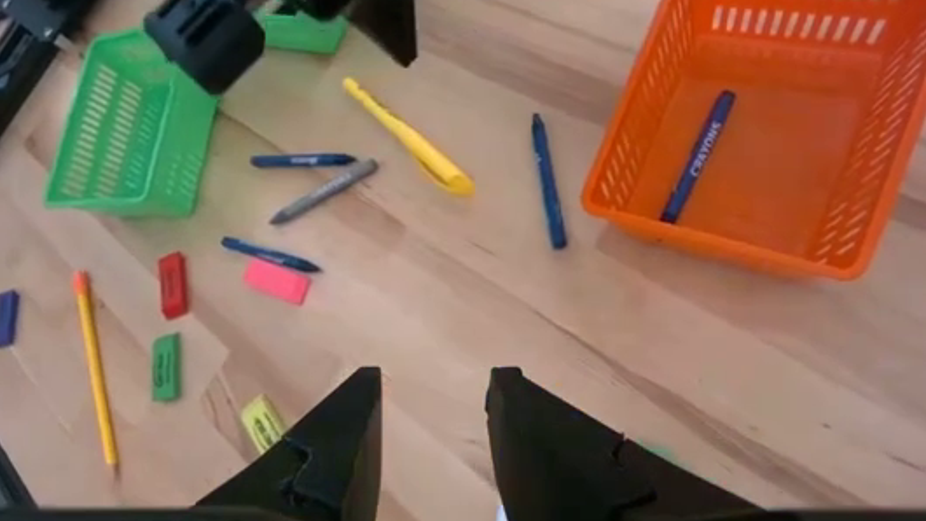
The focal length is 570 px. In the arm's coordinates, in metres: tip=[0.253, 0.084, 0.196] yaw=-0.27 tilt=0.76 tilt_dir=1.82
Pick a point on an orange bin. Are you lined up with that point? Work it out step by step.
Orange bin: pixel (628, 140)
Where the gripper would land, going straight down: (583, 432)
Offset right in the picture ≈ 0.039 m
Offset up in the picture ≈ 0.141 m
Picture right, in the arm's axes = (cos(yaw), sin(yaw)) = (cos(-0.27), sin(-0.27)) = (0.964, -0.267)
Picture up, in the arm's axes = (-sin(yaw), cos(yaw)) = (0.267, 0.964)
Move = offset right × picture right + offset up × picture up = 0.039 × (0.964, -0.267) + 0.141 × (0.267, 0.964) = (0.075, 0.126) m
Goal = tip + move = (0.253, 0.084) + (0.075, 0.126) = (0.328, 0.210) m
Distance to move = √(0.075² + 0.126²) = 0.147 m
Lined up (within 0.02 m)? 0.147 ≥ 0.02, so no
